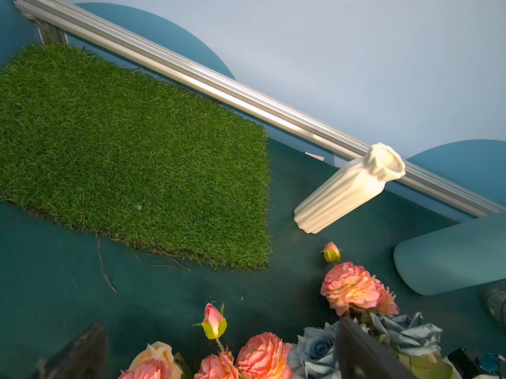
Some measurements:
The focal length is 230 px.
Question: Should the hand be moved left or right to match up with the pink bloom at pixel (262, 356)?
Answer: right

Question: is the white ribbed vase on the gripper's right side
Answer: yes

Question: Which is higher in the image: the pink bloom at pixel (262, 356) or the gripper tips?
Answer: the gripper tips

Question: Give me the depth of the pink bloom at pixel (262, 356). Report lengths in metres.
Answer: 0.255m

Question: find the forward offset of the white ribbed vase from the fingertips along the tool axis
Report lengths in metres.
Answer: 0.212m

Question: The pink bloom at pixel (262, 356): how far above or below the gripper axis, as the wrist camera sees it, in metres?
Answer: down by 0.178m

